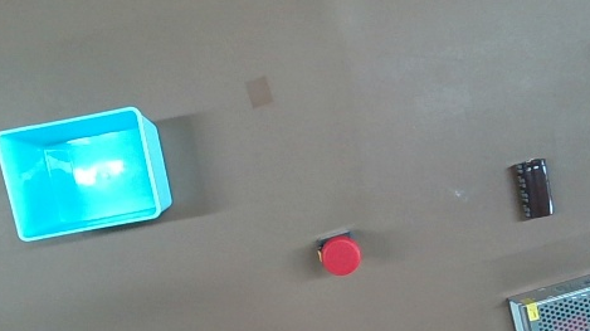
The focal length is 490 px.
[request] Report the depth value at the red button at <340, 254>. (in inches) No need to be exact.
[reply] 19 inches.
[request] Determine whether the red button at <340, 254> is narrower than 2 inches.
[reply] Yes.
